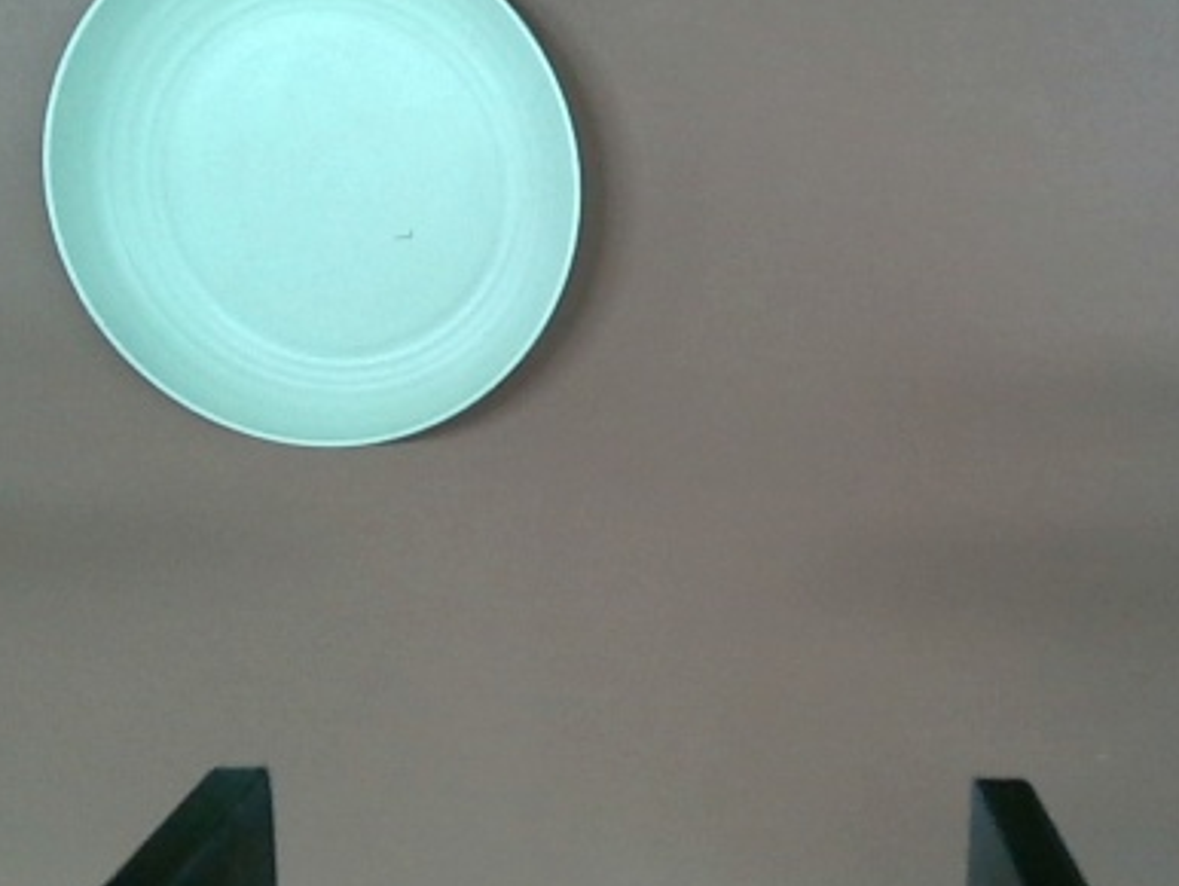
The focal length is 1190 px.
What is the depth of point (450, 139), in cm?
50.8
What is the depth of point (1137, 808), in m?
0.57
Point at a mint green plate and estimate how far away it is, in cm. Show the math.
Pixel: (313, 172)
Edges: (47, 175), (578, 175)
Span in pixels = 578 − 47 = 531 px
Real span ≈ 22.5 cm
Depth = focal length × real span / span in pixels = 1190 × 22.5 / 531 = 50.4 cm
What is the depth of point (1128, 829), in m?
0.57
